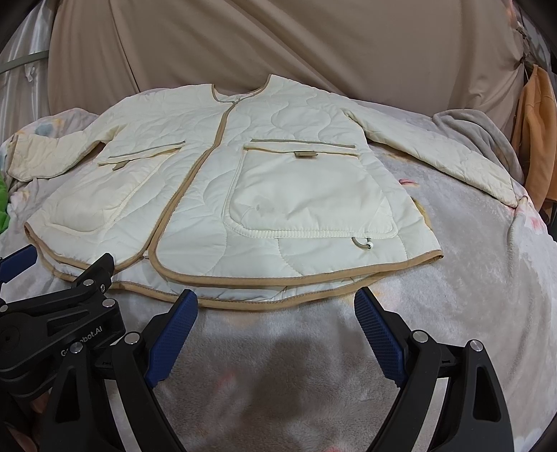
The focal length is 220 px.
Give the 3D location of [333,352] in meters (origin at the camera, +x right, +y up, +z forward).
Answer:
(0.034, -0.078, 0.116)

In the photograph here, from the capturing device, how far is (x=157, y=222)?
166mm

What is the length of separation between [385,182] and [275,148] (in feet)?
0.483

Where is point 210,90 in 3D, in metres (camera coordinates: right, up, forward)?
(-0.187, 0.376, 0.505)

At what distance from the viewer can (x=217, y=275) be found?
0.436 feet

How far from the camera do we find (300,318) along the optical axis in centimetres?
13.3

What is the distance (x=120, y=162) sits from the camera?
0.871 feet

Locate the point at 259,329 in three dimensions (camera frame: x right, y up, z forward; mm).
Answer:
(-12, -64, 126)

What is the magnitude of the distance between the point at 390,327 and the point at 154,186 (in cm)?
24.2

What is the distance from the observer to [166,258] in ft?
0.454

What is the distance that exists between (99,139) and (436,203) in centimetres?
63.9

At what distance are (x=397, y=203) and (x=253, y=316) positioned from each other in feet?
0.602

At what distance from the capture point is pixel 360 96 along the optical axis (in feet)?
1.713

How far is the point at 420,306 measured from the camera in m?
0.142

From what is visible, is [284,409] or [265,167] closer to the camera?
[284,409]

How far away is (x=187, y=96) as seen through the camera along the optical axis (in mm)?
476

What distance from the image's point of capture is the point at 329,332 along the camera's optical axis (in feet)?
0.413

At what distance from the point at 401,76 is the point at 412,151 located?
29.8 centimetres

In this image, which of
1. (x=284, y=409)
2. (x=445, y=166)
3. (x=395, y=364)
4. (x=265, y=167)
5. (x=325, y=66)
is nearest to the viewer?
(x=395, y=364)

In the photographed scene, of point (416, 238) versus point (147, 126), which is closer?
point (416, 238)

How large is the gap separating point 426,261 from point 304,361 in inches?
5.84

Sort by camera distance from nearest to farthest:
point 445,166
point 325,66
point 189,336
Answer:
point 189,336 → point 445,166 → point 325,66

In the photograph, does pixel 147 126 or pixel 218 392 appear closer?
pixel 218 392
